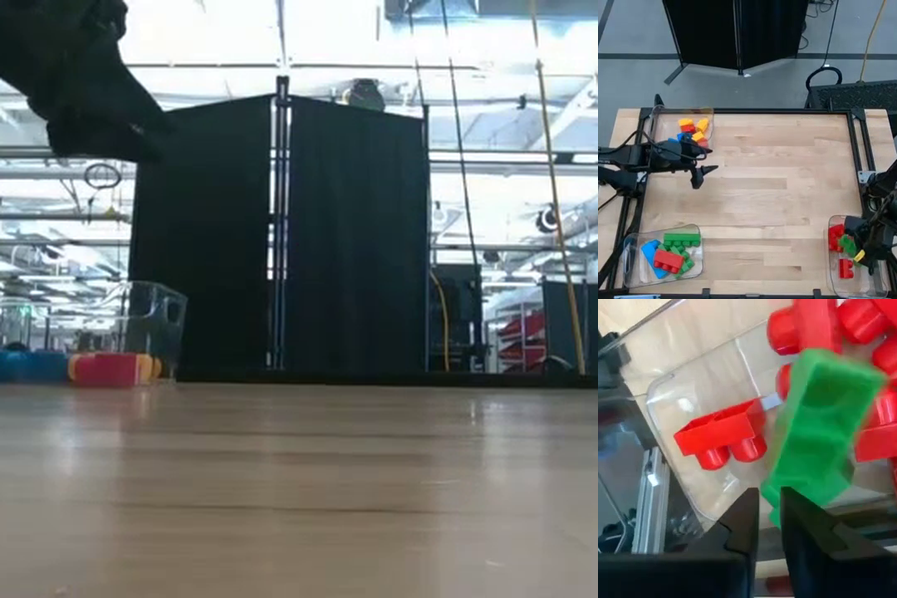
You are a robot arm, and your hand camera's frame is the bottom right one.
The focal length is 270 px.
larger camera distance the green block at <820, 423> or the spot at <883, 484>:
spot at <883, 484>
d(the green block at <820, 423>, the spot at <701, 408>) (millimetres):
120
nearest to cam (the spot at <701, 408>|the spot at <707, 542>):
spot at <707, 542>
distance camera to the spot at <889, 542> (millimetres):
174
